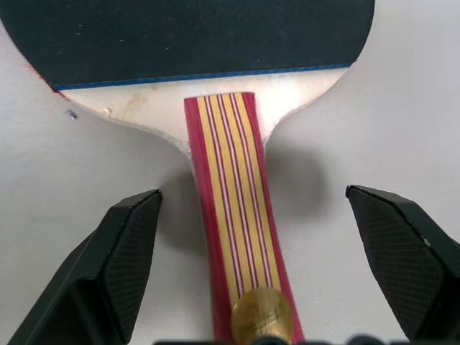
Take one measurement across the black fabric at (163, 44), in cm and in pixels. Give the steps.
Physical size: about 13.4 cm
Endpoints: (16, 44), (364, 44)
Size in the image = 364 - 16 = 348 px
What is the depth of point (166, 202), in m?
0.11
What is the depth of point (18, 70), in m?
0.10
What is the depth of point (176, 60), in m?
0.10
